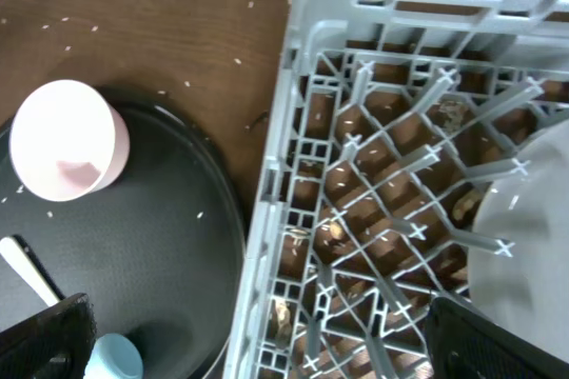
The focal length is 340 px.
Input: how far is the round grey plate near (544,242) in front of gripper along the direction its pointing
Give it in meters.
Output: 0.131 meters
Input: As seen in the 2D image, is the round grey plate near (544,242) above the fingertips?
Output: Yes
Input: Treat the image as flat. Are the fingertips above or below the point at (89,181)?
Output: Below
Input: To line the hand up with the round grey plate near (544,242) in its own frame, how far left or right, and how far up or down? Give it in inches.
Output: Right by 8.0 inches, down by 2.5 inches
